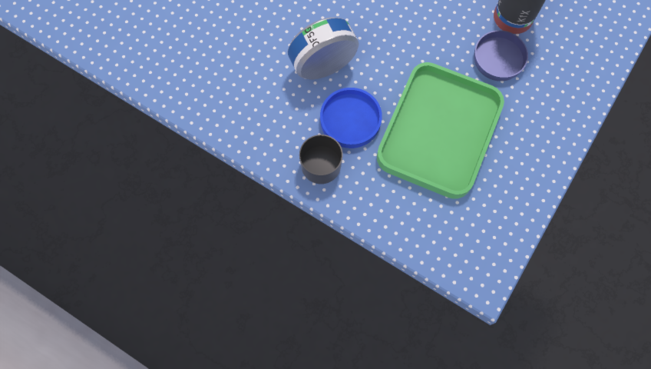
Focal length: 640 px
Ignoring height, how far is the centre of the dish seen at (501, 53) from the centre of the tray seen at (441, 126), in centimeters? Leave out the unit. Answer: 13
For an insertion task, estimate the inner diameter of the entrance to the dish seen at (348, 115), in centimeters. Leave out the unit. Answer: 7
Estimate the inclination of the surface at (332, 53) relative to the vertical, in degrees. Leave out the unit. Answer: 0
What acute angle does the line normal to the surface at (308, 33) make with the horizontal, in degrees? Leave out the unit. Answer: 66
